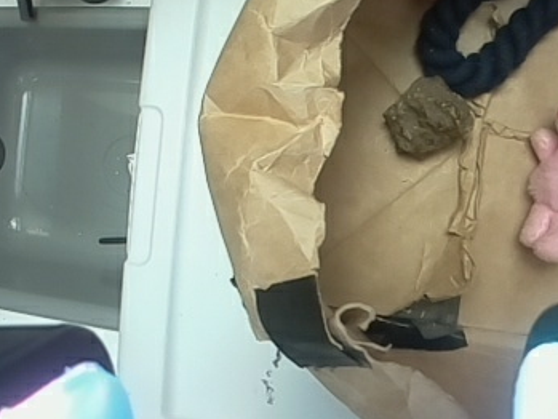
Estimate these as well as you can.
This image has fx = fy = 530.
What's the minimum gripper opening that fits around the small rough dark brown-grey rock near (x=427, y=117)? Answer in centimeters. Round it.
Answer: I'd say 4 centimeters.
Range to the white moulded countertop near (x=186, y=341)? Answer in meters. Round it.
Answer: Depth: 0.27 meters.
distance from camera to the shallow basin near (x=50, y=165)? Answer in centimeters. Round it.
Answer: It's 37 centimeters away.
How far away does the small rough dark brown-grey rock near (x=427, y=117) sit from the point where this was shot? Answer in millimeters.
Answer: I'd say 223 millimeters.
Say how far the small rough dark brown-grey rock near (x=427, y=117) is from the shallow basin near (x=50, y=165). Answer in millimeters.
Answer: Straight line: 275 millimeters.
